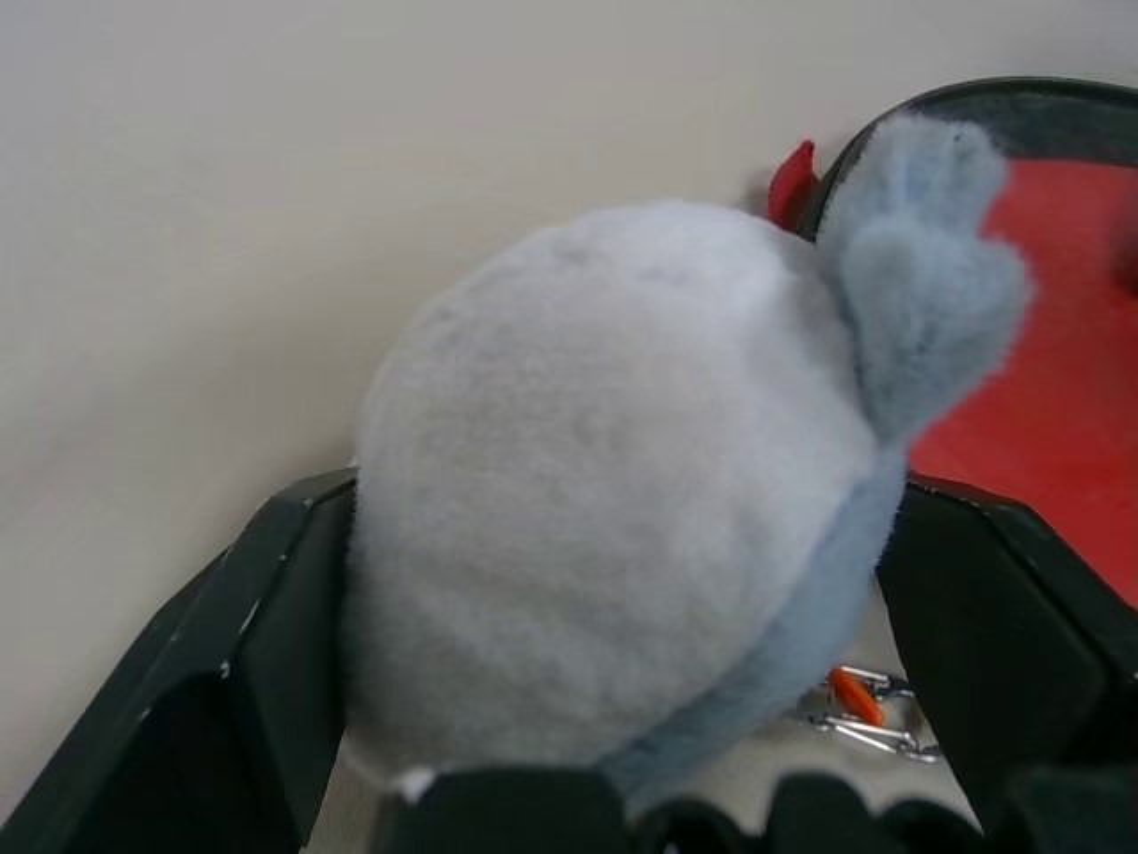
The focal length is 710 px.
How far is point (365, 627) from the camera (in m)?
0.08
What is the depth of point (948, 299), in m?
0.07
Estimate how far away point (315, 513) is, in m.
0.07
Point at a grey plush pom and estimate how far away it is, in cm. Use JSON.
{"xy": [607, 479], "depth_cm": 6.8}
